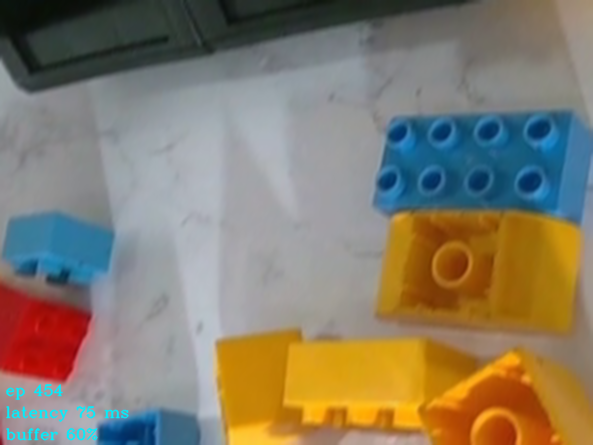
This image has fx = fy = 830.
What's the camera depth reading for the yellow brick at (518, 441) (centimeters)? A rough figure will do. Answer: 19 cm
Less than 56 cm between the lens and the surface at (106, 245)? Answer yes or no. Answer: yes
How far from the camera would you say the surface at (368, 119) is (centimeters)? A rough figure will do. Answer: 30 cm
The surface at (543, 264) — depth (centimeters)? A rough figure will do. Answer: 23 cm
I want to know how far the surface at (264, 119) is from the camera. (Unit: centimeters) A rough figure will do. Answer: 34 cm
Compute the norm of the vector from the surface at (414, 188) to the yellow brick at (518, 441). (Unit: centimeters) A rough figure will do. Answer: 9 cm
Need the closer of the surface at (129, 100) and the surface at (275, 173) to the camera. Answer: the surface at (275, 173)
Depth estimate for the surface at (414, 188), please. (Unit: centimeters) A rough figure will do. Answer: 26 cm
